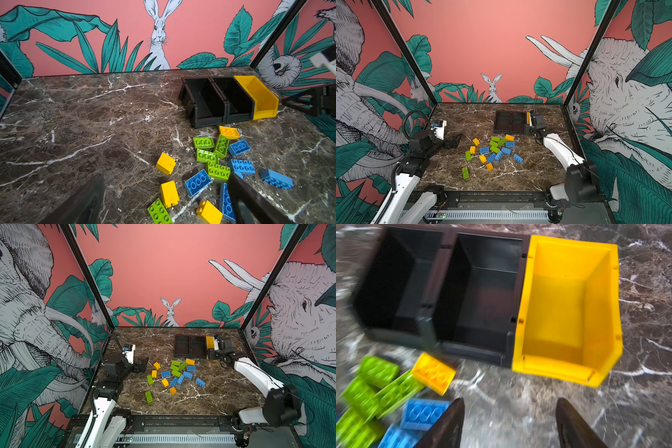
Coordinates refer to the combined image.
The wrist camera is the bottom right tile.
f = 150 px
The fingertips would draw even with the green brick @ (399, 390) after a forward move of 100 millimeters.
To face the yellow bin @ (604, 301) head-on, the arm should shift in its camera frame up.
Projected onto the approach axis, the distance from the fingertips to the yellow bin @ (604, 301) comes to 124 millimeters.
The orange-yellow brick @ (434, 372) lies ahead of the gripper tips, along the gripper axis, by 112 millimeters.
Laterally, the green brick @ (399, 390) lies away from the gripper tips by 173 millimeters to the left.
